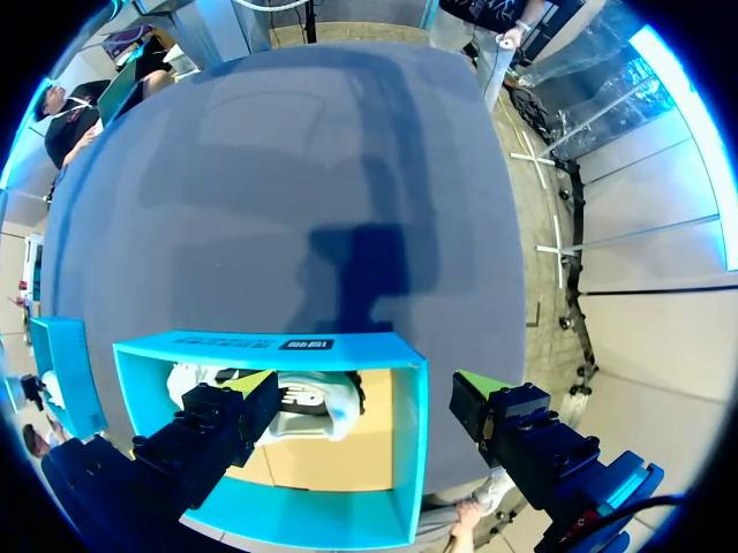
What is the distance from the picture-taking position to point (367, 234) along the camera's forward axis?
34.0 centimetres

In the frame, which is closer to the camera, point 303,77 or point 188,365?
point 188,365

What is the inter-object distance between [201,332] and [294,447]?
23.4 cm

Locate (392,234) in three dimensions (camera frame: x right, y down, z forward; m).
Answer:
(0.036, -0.067, 0.342)

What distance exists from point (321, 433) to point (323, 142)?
411mm

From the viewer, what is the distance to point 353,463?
313mm

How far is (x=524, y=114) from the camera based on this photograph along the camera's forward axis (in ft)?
3.956

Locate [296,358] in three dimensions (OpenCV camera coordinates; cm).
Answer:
(-6.2, 6.8, 20.2)

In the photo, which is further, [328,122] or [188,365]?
[328,122]

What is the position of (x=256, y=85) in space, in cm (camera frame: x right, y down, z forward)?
(-22.9, -40.5, 34.2)

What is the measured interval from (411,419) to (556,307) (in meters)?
1.496

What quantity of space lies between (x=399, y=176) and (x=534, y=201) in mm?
1353

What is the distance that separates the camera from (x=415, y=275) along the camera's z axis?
341 millimetres

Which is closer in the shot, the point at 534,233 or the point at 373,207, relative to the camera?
the point at 373,207

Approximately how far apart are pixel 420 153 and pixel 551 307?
138.8 cm

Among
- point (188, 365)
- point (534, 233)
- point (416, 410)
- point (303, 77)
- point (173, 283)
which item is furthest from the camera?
point (534, 233)

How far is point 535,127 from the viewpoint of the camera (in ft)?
3.977

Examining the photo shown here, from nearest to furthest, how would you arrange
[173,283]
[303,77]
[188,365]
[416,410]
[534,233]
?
1. [416,410]
2. [188,365]
3. [173,283]
4. [303,77]
5. [534,233]

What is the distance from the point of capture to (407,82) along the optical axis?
14.29 inches

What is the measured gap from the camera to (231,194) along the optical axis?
32.9 cm

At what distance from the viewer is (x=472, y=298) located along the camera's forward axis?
0.346 meters

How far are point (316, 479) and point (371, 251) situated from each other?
391 millimetres

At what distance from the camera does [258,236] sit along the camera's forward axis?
0.329 metres
